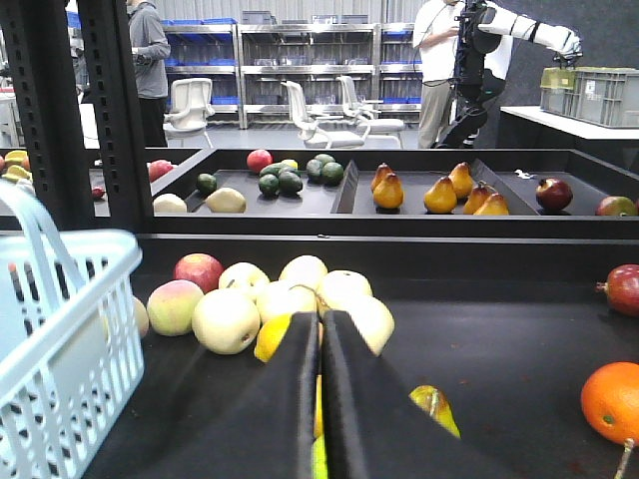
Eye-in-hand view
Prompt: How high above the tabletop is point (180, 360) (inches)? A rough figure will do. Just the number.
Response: 0

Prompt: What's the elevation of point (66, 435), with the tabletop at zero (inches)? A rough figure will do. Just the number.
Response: 3

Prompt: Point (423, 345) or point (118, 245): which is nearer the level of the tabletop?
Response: point (423, 345)

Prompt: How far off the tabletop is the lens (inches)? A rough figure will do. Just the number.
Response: 15

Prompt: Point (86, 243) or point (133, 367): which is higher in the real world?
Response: point (86, 243)

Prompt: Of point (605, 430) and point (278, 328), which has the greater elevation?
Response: point (278, 328)

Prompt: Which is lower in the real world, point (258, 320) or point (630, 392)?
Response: point (258, 320)

